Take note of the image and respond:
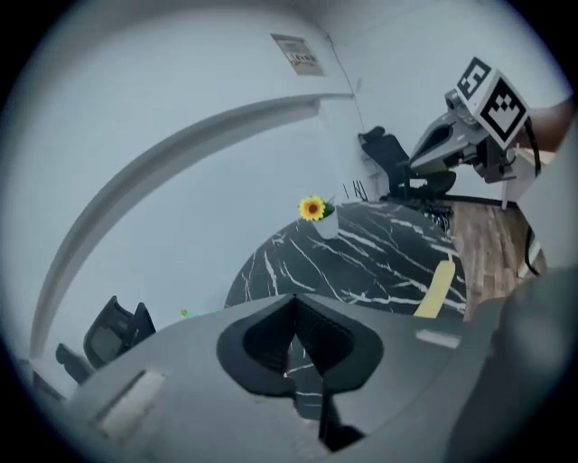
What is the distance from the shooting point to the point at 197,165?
704 mm

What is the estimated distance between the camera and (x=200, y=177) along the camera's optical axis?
0.729 meters

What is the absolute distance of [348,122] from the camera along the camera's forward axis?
1.195 m

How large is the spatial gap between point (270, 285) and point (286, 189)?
2.602 feet

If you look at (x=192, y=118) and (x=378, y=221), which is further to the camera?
(x=192, y=118)

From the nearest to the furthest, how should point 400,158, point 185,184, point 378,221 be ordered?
point 378,221
point 185,184
point 400,158

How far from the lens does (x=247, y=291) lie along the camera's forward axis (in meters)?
0.468

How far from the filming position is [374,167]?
1.535 m

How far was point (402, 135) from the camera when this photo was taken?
112.2 cm

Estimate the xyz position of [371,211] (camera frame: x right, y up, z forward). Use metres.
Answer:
(0.340, 0.073, 0.529)

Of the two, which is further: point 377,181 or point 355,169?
point 377,181

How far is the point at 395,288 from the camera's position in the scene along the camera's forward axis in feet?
0.824

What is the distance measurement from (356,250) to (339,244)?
71 millimetres

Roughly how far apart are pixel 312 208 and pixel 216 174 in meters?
0.691

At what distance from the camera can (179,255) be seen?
2.358ft

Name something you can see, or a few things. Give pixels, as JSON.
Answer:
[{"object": "yellow strip", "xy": [436, 288]}]

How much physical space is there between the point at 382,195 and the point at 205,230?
2.085 metres

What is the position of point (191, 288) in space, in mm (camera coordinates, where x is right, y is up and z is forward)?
(-695, -424, 782)
